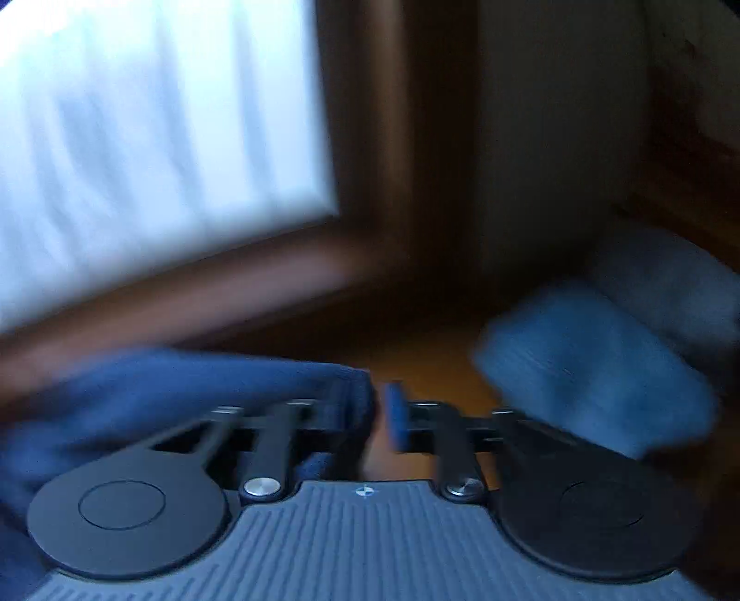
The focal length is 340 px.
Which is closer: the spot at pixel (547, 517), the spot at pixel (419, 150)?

the spot at pixel (547, 517)

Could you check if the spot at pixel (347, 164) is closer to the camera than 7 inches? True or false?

false

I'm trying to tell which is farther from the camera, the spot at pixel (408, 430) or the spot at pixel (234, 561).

the spot at pixel (408, 430)

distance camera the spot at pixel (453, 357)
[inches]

16.3 inches

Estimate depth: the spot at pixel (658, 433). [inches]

9.2 inches

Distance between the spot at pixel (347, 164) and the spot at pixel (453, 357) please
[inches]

11.3 inches

